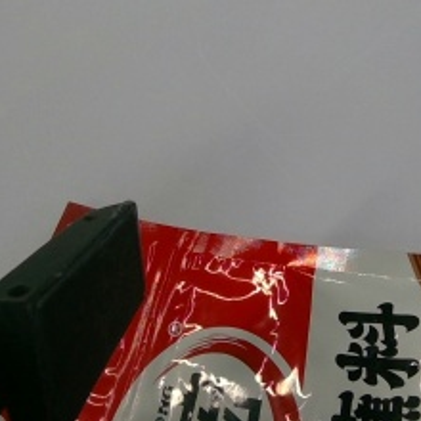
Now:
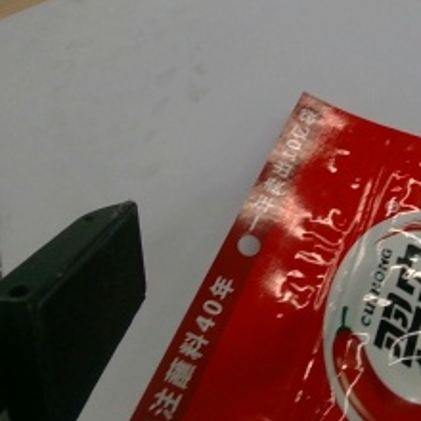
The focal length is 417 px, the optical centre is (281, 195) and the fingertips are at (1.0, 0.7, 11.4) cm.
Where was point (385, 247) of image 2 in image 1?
[166, 384]
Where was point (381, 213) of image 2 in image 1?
[162, 340]
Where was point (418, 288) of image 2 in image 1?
out of view
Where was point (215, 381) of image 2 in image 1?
out of view
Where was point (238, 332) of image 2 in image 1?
out of view
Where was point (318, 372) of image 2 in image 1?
out of view
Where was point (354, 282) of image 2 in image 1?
out of view
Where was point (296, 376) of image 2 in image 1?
out of view
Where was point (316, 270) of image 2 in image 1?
out of view
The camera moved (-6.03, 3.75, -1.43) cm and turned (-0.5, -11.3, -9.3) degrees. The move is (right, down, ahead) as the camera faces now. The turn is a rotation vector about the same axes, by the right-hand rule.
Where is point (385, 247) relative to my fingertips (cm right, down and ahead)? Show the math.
Match in image 1: (166, 384)
Lens distortion: small
Without the rotation = (166, 384) rotated by (0.5, 11.3, 9.3) degrees = (224, 359)
Disparity in x = 224 − 385 = -161 px
Pixels from centre = 224 − 281 = -57 px
Depth = (focal length × move right − pixels from centre × move ahead) ÷ disparity = (417 × (-6.03) − (-57) × (-1.43)) ÷ (-161) = (-2514.51 − 81.51) ÷ (-161) = -2596.02 ÷ (-161) = 16.1 cm
Right of the camera = (x − centre x) × depth ÷ focal length = (385 − 281) × 16.1 ÷ 417 = 4.0 cm
Down from the camera = (y − centre y) × depth ÷ focal length = (247 − 195) × 16.1 ÷ 417 = 2.0 cm
Offset = (right, down, depth) − fingertips = (4.0, 2.0, 16.1) − (1.0, 0.7, 11.4) = (3.0, 1.3, 4.7) cm
Between the fingers? no
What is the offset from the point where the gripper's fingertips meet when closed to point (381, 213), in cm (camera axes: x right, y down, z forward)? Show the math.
Match in image 1: (162, 340)
Lens distortion: small
Without the rotation = (162, 340) rotated by (0.5, 11.3, 9.3) degrees = (227, 317)
Disparity in x = 227 − 381 = -154 px
Pixels from centre = 227 − 281 = -54 px
Depth = (focal length × move right − pixels from centre × move ahead) ÷ disparity = (417 × (-6.03) − (-54) × (-1.43)) ÷ (-154) = (-2514.51 − 77.22) ÷ (-154) = -2591.73 ÷ (-154) = 16.8 cm
Right of the camera = (x − centre x) × depth ÷ focal length = (381 − 281) × 16.8 ÷ 417 = 4.0 cm
Down from the camera = (y − centre y) × depth ÷ focal length = (213 − 195) × 16.8 ÷ 417 = 0.7 cm
Offset = (right, down, depth) − fingertips = (4.0, 0.7, 16.8) − (1.0, 0.7, 11.4) = (3.0, 0.0, 5.4) cm
Between the fingers? no
